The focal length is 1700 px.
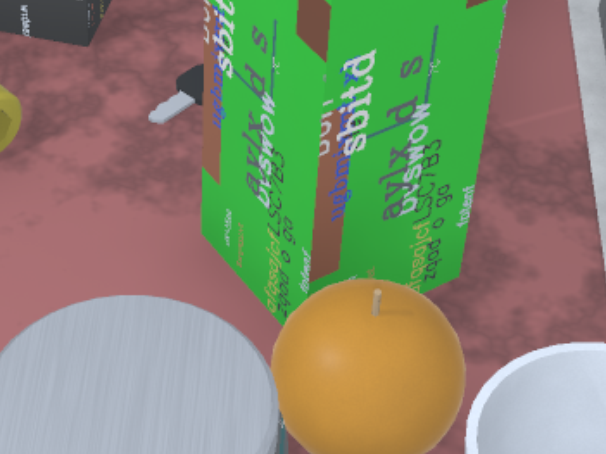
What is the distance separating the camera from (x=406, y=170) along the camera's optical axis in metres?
0.587

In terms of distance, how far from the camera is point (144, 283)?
0.640 metres

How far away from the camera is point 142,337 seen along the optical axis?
461mm

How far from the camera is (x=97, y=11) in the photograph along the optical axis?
743 millimetres

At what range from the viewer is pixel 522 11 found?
2.542ft

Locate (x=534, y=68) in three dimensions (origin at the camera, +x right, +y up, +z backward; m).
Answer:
(0.101, 0.069, -0.746)

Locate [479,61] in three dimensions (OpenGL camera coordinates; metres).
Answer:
(0.059, 0.055, -0.572)

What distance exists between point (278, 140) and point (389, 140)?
0.122ft

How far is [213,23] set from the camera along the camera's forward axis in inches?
22.97

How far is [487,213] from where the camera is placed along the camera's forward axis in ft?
2.225

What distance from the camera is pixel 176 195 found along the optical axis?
67.5cm

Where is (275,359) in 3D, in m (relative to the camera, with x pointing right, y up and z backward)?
(-0.009, -0.044, -0.564)

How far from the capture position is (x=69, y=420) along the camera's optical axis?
439 mm
